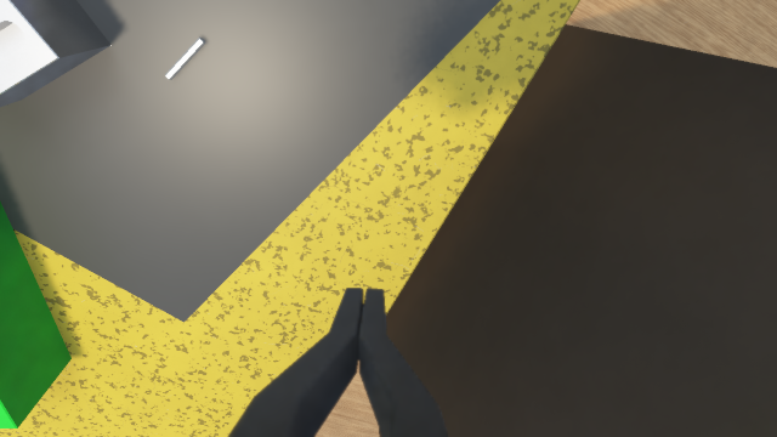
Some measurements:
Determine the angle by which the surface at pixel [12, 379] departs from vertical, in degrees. 0 deg
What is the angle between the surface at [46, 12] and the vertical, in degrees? 0 deg
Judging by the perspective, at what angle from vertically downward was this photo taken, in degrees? 30 deg
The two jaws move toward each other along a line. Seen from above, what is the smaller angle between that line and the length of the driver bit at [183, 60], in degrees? 41 deg
